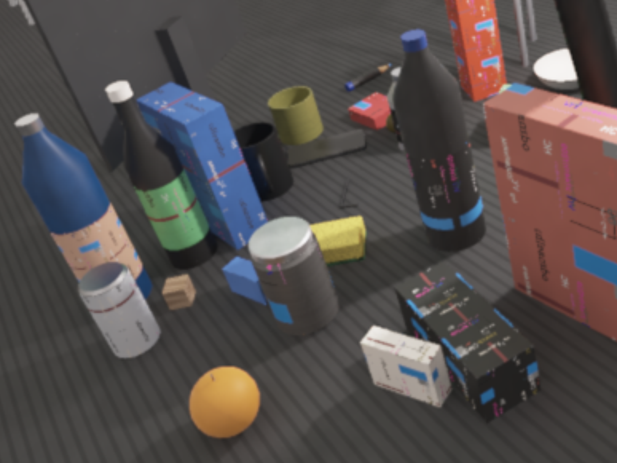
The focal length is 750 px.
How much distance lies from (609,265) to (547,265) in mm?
100

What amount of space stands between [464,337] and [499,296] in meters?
0.158

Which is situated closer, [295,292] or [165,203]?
[295,292]

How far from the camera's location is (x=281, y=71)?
1.731 meters

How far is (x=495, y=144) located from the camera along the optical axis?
2.675 ft

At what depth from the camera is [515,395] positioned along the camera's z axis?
79.7 cm

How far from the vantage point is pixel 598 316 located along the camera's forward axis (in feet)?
2.735

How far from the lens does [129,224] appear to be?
135.5 centimetres

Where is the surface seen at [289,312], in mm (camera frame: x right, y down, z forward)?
(-22, 101, 967)

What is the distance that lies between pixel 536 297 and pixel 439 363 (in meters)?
0.184

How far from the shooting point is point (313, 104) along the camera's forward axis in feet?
4.594

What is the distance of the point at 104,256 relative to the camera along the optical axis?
1094mm

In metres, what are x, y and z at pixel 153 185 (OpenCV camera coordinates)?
(-0.220, -0.066, 1.104)

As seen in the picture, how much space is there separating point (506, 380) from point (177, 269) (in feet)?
1.952

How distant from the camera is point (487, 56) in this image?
131.8cm
